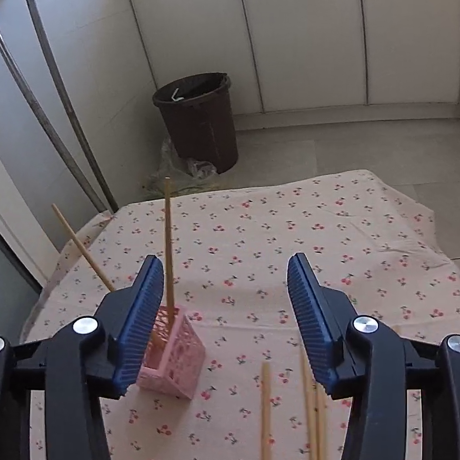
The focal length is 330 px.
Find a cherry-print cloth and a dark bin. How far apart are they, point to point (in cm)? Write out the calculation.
Cherry-print cloth: at (183, 459), depth: about 24.1 cm
Dark bin: at (195, 107), depth: about 95.3 cm
Gap across the image: about 51.2 cm
Depth gap = 95.3 - 24.1 = 71.2 cm
Straight-line distance = sqrt(gap across the image^2 + depth gap^2) = sqrt(51.2^2 + 71.2^2) = 87.7 cm
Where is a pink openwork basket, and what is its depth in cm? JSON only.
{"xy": [172, 366], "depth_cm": 26.2}
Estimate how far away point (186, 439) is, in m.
0.261
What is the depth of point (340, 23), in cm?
96.3
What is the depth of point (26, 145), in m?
0.590
